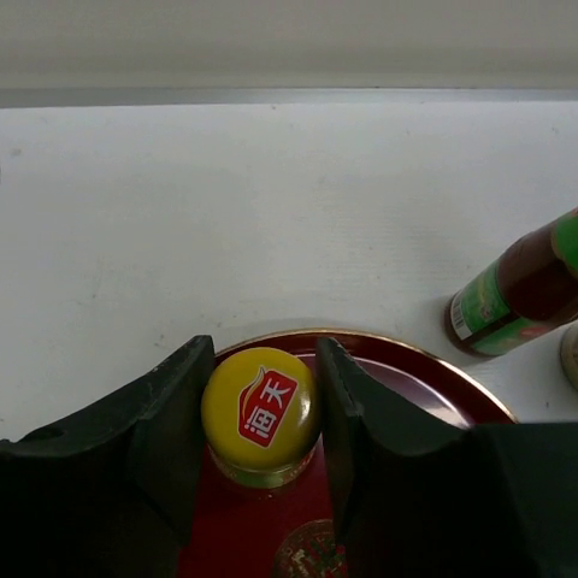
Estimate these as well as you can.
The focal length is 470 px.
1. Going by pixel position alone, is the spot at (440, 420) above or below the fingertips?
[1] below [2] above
1
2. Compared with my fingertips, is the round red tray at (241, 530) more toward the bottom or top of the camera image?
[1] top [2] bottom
2
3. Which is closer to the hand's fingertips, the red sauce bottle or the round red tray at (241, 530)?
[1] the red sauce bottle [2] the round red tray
1
